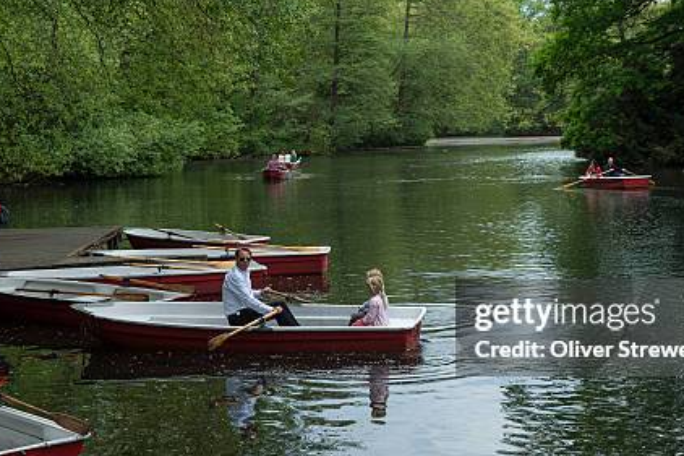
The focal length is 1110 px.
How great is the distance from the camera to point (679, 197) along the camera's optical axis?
37.4m

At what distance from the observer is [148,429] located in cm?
1180

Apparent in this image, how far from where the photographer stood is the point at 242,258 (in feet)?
49.7

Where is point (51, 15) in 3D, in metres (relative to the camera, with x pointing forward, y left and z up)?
(21.61, 5.65, 4.13)

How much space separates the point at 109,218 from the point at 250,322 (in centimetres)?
2079

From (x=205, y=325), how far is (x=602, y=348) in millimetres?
5558

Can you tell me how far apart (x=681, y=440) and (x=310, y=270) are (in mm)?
12461

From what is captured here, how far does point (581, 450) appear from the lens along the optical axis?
1089cm

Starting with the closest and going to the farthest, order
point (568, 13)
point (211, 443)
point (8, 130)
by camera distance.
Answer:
point (211, 443), point (8, 130), point (568, 13)

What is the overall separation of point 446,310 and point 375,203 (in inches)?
809

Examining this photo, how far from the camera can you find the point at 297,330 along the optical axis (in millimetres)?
14937

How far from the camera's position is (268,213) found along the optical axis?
35965 millimetres

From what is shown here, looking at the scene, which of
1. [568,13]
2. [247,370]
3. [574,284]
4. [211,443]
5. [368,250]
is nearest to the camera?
[211,443]

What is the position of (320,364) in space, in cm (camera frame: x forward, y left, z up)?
(1471, 29, -181)

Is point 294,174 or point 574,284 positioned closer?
point 574,284

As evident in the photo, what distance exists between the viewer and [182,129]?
59.0 m

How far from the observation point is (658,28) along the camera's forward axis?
50.7 m

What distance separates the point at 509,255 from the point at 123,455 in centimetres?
1488

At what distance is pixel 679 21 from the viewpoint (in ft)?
164

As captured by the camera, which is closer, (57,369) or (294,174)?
(57,369)

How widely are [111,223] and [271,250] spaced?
1154 cm

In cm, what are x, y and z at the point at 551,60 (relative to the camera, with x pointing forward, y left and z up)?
(5119, -976, 776)

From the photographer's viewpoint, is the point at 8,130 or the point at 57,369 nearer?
the point at 57,369
